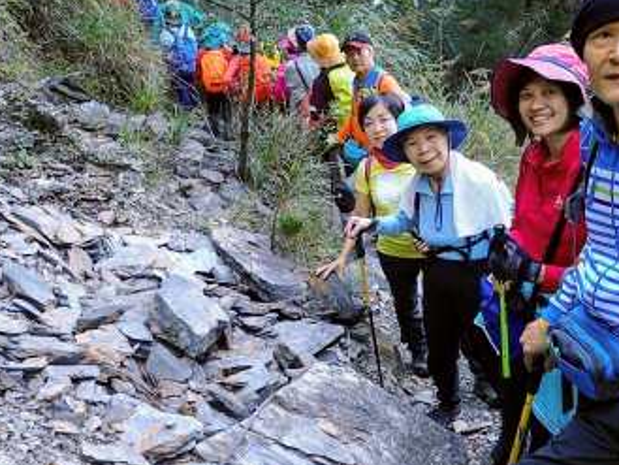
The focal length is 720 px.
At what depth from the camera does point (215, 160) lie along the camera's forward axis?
6026 mm

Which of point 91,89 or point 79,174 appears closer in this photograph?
point 79,174

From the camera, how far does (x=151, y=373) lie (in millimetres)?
3331

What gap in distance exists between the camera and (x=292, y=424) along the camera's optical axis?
10.3 ft

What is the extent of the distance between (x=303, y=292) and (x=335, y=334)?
17.8 inches

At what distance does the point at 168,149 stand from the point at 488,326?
135 inches

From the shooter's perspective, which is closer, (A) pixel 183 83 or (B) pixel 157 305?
(B) pixel 157 305

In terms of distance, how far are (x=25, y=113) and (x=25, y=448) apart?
125 inches

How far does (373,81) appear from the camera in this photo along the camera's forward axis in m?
5.53

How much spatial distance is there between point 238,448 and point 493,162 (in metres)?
5.71

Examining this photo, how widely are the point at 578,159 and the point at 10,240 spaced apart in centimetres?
297

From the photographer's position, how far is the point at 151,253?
14.2 ft

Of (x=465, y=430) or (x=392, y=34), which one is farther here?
(x=392, y=34)

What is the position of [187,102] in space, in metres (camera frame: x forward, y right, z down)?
(7.00, -1.17, -1.23)

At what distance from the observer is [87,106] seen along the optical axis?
5916 mm

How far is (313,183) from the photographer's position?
5.97m

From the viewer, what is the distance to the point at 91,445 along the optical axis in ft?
8.96

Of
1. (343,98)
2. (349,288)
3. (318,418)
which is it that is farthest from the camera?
(343,98)

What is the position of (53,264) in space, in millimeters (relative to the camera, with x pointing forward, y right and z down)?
(3948, -1408, 179)

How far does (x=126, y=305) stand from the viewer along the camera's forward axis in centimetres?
375

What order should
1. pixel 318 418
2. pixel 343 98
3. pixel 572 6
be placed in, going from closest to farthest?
pixel 318 418 < pixel 343 98 < pixel 572 6

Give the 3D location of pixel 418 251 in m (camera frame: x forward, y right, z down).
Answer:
(3.94, 0.59, 0.11)

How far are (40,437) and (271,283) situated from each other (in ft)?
6.47
